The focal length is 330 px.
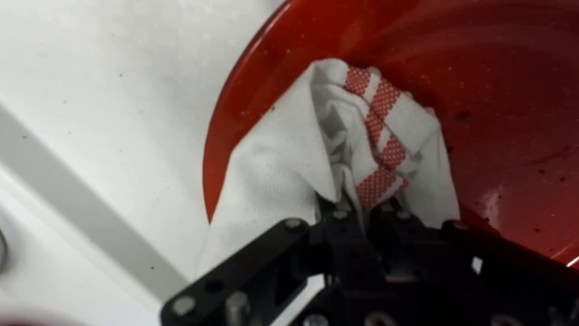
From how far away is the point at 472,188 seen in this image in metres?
0.181

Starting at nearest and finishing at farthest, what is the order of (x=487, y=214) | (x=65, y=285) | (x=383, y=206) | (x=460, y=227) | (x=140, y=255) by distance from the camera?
(x=460, y=227) < (x=383, y=206) < (x=487, y=214) < (x=140, y=255) < (x=65, y=285)

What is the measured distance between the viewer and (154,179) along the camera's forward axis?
0.660ft

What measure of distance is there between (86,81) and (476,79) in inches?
7.57

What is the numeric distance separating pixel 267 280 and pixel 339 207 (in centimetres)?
5.0

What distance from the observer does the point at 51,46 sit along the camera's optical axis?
0.165m

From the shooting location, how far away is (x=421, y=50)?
0.479ft

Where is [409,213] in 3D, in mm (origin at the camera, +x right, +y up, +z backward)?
(48, -20, -133)

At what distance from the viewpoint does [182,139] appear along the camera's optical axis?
184 millimetres

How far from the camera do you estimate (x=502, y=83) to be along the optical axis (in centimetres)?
15.1

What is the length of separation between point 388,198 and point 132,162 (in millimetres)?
146

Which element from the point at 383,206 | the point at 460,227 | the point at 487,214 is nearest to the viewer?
the point at 460,227

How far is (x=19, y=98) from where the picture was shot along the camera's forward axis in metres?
0.182

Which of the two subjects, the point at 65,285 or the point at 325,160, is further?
the point at 65,285

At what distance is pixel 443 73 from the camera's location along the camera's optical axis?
151 millimetres

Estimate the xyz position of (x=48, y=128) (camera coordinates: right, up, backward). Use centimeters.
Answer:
(-13.8, 2.0, -19.0)

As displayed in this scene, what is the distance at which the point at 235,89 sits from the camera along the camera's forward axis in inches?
5.78

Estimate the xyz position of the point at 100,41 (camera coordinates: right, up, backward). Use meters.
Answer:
(-0.092, 0.059, -0.162)

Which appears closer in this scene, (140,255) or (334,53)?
(334,53)

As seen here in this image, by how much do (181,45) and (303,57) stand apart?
61 millimetres

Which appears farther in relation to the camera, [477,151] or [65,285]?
[65,285]

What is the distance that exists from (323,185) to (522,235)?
13.7cm

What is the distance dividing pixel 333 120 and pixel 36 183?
16.8cm
